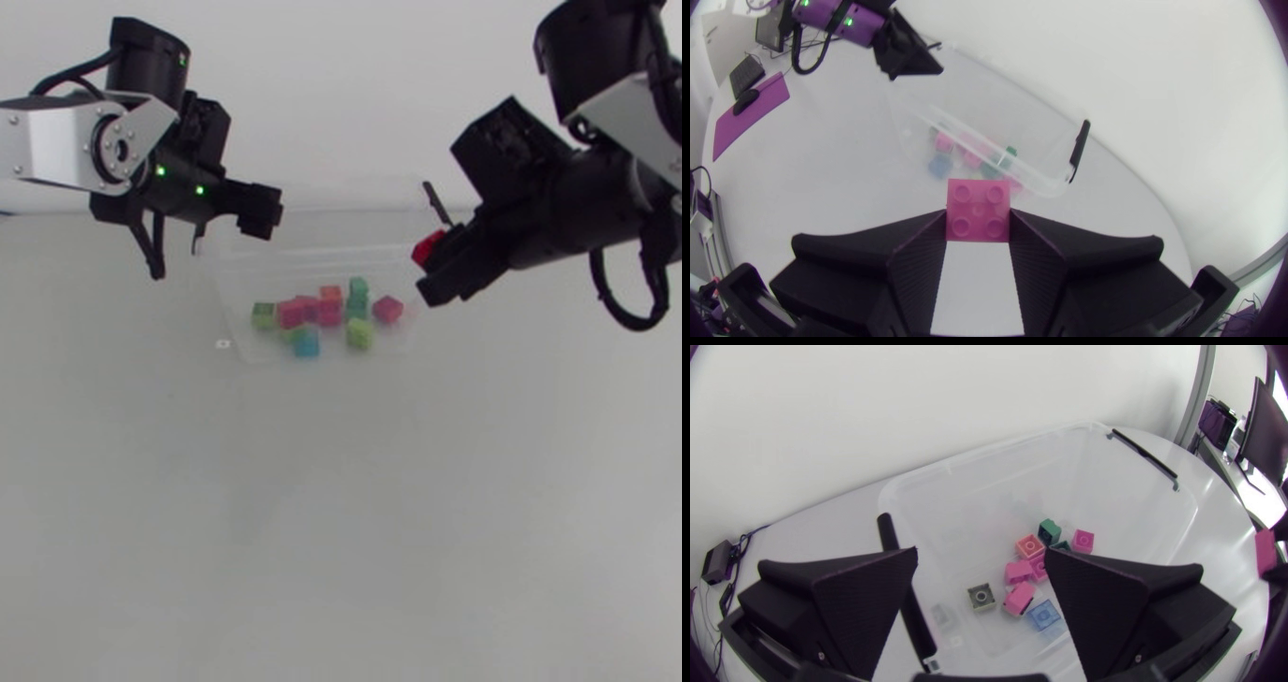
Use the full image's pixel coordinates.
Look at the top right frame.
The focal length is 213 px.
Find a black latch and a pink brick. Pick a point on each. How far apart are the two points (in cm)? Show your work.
Black latch: at (1077, 149), depth ≈ 23.2 cm
Pink brick: at (980, 208), depth ≈ 10.0 cm
Difference in the image plane ≈ 11.8 cm
Depth difference = 23.2 − 10.0 = 13.2 cm
Total distance = √(difference in the image plane² + depth difference²) = √(11.8² + 13.2²) = 17.7 cm
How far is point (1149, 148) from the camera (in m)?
0.458
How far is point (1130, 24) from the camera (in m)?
0.327
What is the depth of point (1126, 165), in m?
0.528
